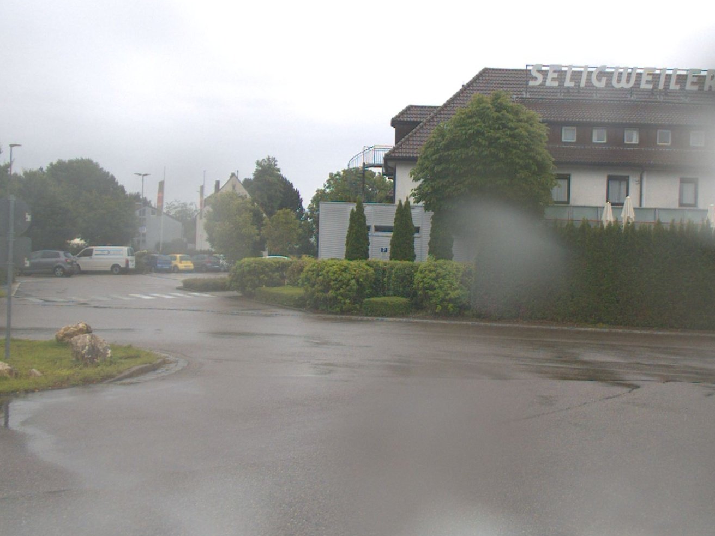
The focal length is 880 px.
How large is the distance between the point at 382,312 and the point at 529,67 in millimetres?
27461

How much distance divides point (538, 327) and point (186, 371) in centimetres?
1505

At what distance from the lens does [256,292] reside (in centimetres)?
3344

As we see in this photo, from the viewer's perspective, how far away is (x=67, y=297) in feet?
113

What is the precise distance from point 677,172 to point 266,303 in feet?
86.1

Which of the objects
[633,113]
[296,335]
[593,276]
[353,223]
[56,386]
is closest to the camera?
[56,386]

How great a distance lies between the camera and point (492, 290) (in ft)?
88.0

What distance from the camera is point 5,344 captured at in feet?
54.0

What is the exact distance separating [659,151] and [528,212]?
19.2m

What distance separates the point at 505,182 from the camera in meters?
30.2

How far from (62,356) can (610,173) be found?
125ft

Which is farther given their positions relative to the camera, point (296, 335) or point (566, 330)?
point (566, 330)

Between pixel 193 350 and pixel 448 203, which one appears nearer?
pixel 193 350

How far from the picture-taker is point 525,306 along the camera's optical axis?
1046 inches

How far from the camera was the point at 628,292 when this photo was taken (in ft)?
83.4

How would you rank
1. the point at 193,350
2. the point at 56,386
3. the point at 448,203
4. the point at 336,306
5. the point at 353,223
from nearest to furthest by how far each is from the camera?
1. the point at 56,386
2. the point at 193,350
3. the point at 336,306
4. the point at 448,203
5. the point at 353,223

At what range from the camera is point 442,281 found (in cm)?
2738

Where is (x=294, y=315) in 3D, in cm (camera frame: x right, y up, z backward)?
(-200, -143, -2790)

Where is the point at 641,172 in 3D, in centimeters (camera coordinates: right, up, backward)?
(1534, 491, -4712)

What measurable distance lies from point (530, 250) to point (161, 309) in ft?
40.4

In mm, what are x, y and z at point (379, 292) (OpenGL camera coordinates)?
(808, -834, -31782)

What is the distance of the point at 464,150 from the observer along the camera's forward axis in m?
30.6

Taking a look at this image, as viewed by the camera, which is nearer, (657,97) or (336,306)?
(336,306)
